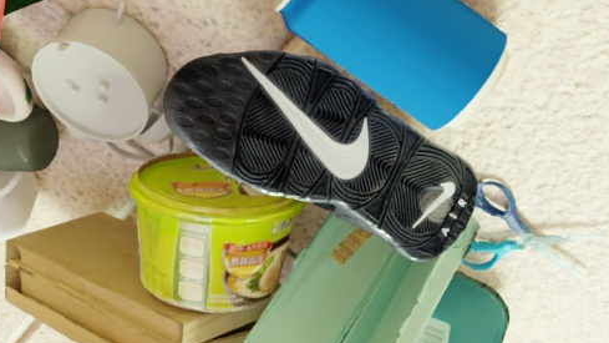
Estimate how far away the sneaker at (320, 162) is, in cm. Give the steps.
Opposite edges: (175, 73), (474, 208)
Actual span across the line of sight ~ 24.5 cm
Apparent span = sqrt((474 - 175)**2 + (208 - 73)**2) = 328 px
Focal length ~ 1140 px
Distance = focal length * actual span / apparent span = 1140 * 24.5 / 328 = 85.2 cm
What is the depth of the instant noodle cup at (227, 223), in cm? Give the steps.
Opposite edges: (134, 205), (304, 205)
Actual span across the line of sight ~ 14.2 cm
Apparent span = 304 - 134 = 170 px
Distance = focal length * actual span / apparent span = 1140 * 14.2 / 170 = 95.2 cm
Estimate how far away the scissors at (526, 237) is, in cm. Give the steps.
Opposite edges: (462, 265), (581, 265)
Actual span across the line of sight ~ 9.5 cm
Apparent span = 581 - 462 = 119 px
Distance = focal length * actual span / apparent span = 1140 * 9.5 / 119 = 91.0 cm
